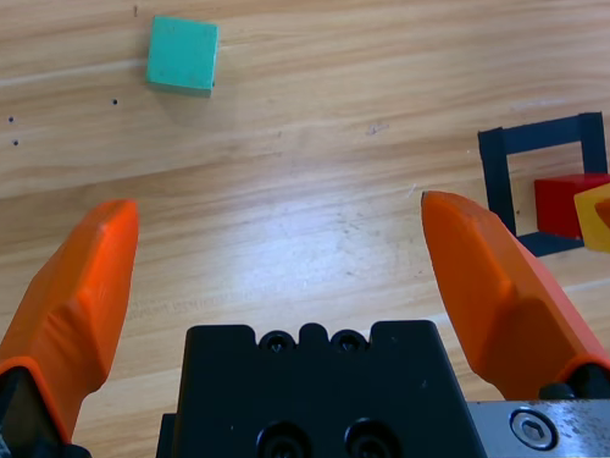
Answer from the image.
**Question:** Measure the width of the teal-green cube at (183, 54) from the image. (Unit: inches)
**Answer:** 1.6 in

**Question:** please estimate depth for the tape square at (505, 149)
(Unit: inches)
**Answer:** 14.1 in

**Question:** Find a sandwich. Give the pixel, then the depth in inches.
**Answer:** I can't answer that: there isn't a sandwich in the photo.

